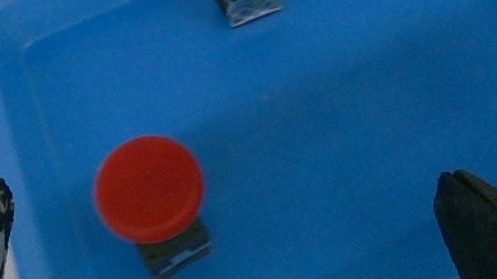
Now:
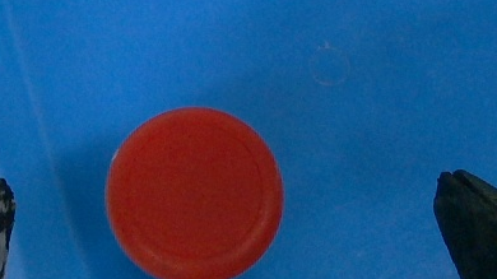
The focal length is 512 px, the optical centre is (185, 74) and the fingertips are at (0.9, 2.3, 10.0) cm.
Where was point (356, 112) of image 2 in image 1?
[289, 144]
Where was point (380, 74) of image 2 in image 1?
[306, 115]
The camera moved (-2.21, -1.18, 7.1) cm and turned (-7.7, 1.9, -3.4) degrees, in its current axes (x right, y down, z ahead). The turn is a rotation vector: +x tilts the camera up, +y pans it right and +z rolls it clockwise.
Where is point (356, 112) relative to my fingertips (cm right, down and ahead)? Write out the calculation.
In image 1: (289, 144)
Lens distortion: small
With the camera's turn undone = (289, 144) rotated by (7.7, -1.9, 3.4) degrees = (268, 80)
Shift in x = 268 − 356 = -88 px
Pixels from centre = 268 − 185 = 83 px
Depth = (focal length × move right − pixels from centre × move ahead) ÷ shift = (512 × (-2.21) − 83 × 7.1) ÷ (-88) = (-1131.52 − 589.3) ÷ (-88) = -1720.82 ÷ (-88) = 19.6 cm
Right of the camera = (x − centre x) × depth ÷ focal length = (356 − 185) × 19.6 ÷ 512 = 6.5 cm
Down from the camera = (y − centre y) × depth ÷ focal length = (112 − 74) × 19.6 ÷ 512 = 1.5 cm
From the fingertips = (right, down, depth) − fingertips = (6.5, 1.5, 19.6) − (0.9, 2.3, 10.0) = (5.6, -0.8, 9.6) cm
Would the fingertips close on that exact spot? no
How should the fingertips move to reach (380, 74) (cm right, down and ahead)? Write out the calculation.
In image 1: (306, 115)
Lens distortion: small
With the camera's turn undone = (306, 115) rotated by (7.7, -1.9, 3.4) degrees = (287, 53)
Shift in x = 287 − 380 = -93 px
Pixels from centre = 287 − 185 = 102 px
Depth = (focal length × move right − pixels from centre × move ahead) ÷ shift = (512 × (-2.21) − 102 × 7.1) ÷ (-93) = (-1131.52 − 724.2) ÷ (-93) = -1855.72 ÷ (-93) = 20.0 cm
Right of the camera = (x − centre x) × depth ÷ focal length = (380 − 185) × 20.0 ÷ 512 = 7.6 cm
Down from the camera = (y − centre y) × depth ÷ focal length = (74 − 74) × 20.0 ÷ 512 = 0.0 cm
From the fingertips = (right, down, depth) − fingertips = (7.6, 0.0, 20.0) − (0.9, 2.3, 10.0) = (6.7, -2.3, 10.0) cm
Would the fingertips close on that exact spot? no
